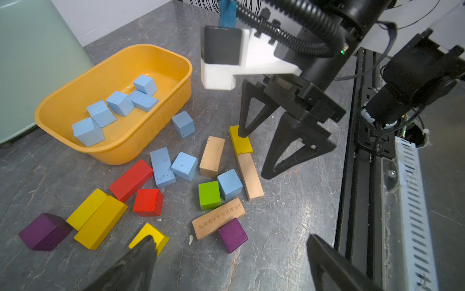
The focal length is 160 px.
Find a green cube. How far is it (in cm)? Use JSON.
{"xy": [209, 195], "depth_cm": 23.2}
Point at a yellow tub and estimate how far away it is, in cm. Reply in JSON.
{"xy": [113, 156], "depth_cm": 24.4}
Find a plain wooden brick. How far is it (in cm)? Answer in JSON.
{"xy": [250, 176], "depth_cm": 26.8}
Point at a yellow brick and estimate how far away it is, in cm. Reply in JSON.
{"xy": [242, 146], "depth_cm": 29.6}
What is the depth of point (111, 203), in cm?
23.4
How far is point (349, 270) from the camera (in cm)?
6.6
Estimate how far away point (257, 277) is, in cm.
21.2
